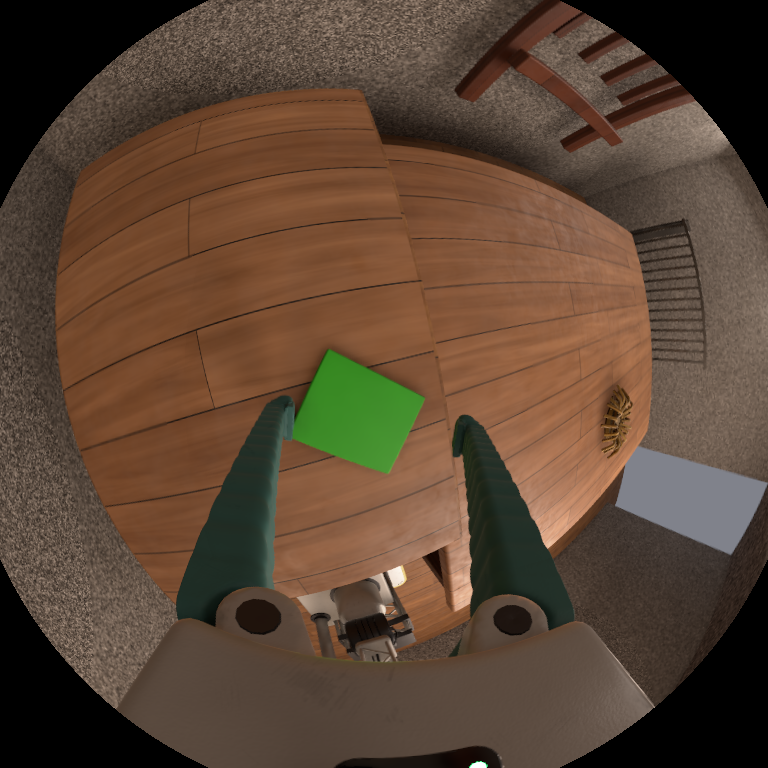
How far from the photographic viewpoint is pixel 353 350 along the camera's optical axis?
341 mm

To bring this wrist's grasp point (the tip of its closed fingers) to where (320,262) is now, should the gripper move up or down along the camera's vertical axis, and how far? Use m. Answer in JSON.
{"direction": "up", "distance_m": 0.215}

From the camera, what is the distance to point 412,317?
36.3cm

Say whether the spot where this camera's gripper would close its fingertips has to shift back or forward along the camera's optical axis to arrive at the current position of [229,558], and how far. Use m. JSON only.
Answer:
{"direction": "back", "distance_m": 0.251}

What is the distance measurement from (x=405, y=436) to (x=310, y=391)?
0.500 ft

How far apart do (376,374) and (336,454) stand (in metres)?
0.124

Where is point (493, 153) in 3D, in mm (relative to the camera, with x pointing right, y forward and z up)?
(884, 1314, 1862)

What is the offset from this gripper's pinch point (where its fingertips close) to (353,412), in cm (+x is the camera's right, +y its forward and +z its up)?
(-3.0, 4.3, 1.0)

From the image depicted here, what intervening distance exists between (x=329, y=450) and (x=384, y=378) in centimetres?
12.5

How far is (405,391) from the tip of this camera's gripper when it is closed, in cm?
8.5

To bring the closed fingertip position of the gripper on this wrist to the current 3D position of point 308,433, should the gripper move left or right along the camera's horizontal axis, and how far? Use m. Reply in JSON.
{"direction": "left", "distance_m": 0.089}

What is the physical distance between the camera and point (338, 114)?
0.278 m

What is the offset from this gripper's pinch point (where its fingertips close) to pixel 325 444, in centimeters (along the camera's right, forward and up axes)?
(-6.8, 3.5, -3.4)

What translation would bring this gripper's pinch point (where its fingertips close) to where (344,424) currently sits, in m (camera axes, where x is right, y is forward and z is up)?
(-0.042, 0.041, -0.006)

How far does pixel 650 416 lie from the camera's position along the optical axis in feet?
6.035

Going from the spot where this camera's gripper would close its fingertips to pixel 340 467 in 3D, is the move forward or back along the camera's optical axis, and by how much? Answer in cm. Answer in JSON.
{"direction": "forward", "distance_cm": 5.3}

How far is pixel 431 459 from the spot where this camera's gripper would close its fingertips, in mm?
153

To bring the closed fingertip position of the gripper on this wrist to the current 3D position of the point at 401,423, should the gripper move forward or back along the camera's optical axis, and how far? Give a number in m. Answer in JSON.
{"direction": "forward", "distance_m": 0.067}

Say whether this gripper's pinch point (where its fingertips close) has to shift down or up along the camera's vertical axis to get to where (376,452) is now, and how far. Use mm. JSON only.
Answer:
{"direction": "down", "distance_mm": 50}

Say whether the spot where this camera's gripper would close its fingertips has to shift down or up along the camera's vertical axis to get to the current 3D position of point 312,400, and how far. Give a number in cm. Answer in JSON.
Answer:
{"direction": "up", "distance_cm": 2.7}
